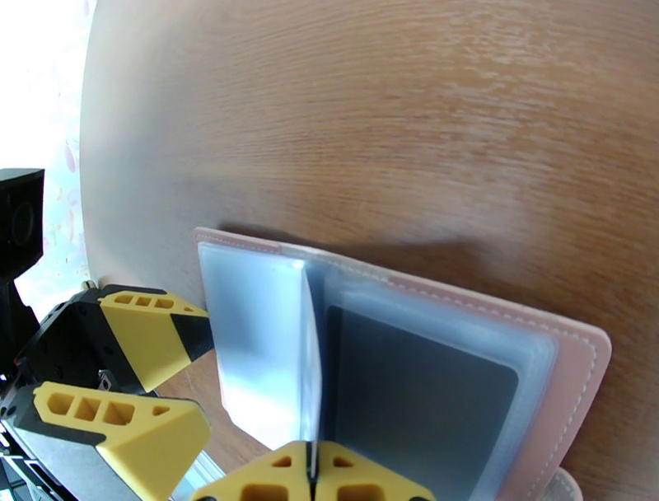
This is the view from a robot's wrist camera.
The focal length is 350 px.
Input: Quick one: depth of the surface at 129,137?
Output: ~21.6 cm.
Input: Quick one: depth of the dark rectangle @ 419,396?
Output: ~8.1 cm.
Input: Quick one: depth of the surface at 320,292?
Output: ~9.9 cm.
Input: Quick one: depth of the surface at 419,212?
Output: ~8.1 cm.
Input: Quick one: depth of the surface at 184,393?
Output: ~23.8 cm.
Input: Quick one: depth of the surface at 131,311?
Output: ~14.3 cm.
